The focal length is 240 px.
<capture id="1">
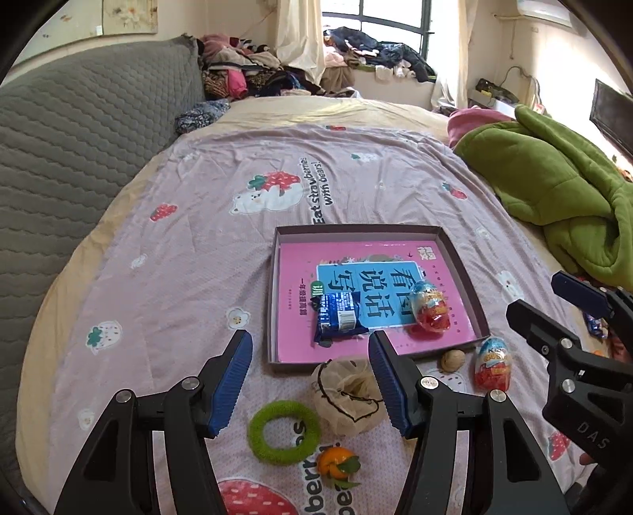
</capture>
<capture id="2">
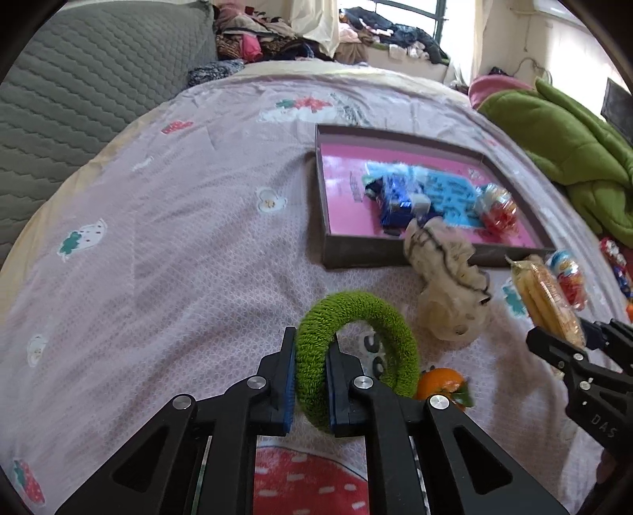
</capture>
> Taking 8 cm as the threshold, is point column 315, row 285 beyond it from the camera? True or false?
true
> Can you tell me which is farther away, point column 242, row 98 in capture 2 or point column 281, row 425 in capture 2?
point column 242, row 98 in capture 2
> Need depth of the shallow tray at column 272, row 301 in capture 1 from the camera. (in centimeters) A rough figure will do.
32 cm
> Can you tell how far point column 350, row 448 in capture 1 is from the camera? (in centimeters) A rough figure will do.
21 cm
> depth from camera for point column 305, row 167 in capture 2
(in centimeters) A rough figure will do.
27 cm
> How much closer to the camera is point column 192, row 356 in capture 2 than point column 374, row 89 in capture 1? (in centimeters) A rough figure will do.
189 cm
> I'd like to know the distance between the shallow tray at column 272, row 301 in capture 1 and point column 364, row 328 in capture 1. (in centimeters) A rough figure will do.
12 cm
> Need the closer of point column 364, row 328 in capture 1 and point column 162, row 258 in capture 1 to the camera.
point column 364, row 328 in capture 1
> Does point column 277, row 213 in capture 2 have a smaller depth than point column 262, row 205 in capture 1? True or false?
true
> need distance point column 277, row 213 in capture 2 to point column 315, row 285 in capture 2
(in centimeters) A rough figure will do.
8 cm
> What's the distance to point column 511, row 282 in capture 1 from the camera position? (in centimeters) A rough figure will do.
35 cm
